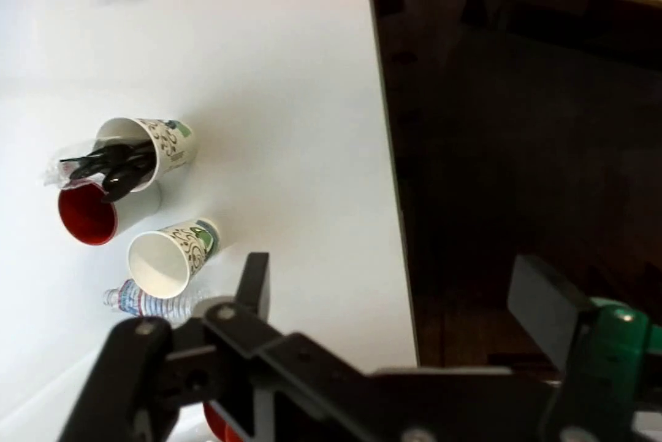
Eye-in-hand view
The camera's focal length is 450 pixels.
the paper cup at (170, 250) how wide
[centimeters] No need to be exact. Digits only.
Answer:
11
